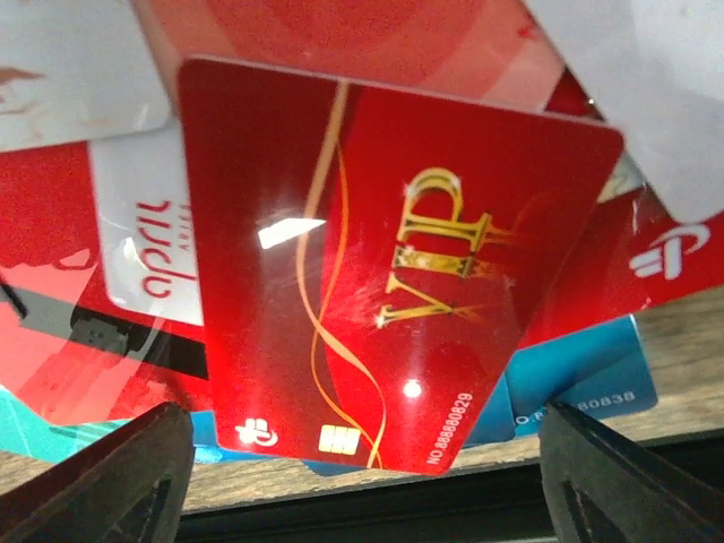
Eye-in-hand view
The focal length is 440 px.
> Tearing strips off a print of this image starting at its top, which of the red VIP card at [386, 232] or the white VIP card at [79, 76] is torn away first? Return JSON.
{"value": "the white VIP card"}
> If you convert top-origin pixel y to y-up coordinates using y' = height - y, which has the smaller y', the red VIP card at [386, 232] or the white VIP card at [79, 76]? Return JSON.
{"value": "the red VIP card"}
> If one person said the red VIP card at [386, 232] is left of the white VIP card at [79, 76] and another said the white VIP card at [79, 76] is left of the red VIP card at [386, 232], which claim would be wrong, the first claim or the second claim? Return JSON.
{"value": "the first claim"}
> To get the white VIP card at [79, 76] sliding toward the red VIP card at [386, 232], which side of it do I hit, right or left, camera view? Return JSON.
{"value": "left"}
